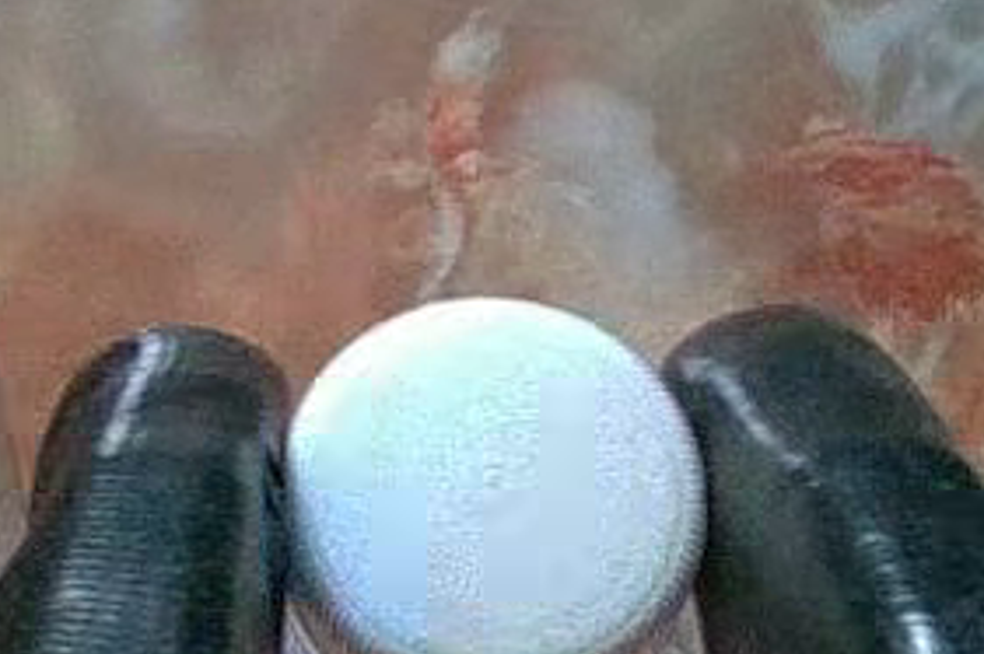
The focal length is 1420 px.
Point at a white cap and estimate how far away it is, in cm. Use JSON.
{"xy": [492, 463], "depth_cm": 9.3}
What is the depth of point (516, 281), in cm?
25.1
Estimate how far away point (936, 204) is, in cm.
26.0
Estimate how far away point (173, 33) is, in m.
0.275
